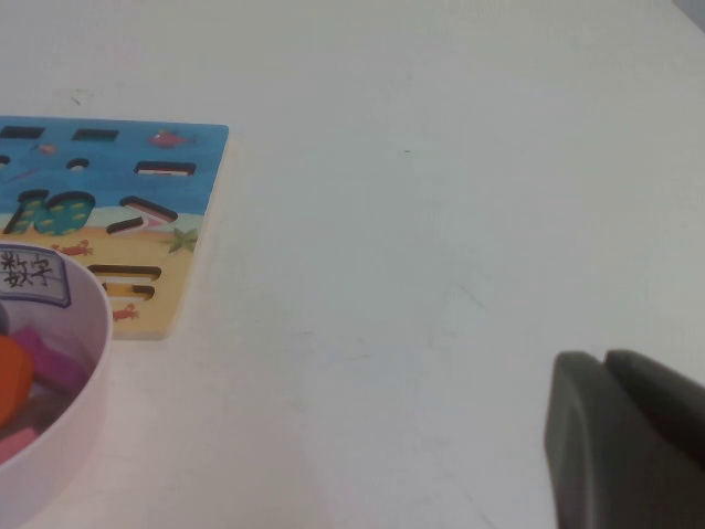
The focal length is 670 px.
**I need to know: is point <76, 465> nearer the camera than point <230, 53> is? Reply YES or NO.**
YES.

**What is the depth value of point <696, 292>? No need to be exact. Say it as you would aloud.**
Thirteen inches.

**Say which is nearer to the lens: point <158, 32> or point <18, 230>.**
Point <18, 230>.

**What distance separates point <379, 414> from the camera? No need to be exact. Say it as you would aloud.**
Eleven inches.

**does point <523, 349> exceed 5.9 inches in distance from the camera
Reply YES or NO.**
YES.

